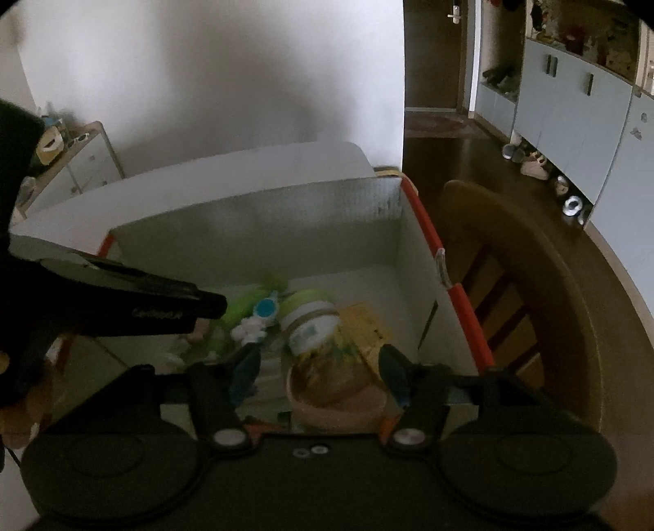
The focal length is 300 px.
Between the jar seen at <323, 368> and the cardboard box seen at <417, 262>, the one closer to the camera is the jar.
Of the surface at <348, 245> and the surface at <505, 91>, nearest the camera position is the surface at <348, 245>.
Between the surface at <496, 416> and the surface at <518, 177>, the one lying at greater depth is the surface at <518, 177>.
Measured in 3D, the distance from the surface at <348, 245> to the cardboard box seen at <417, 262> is 79 mm.
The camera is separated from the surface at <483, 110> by 2075 mm.
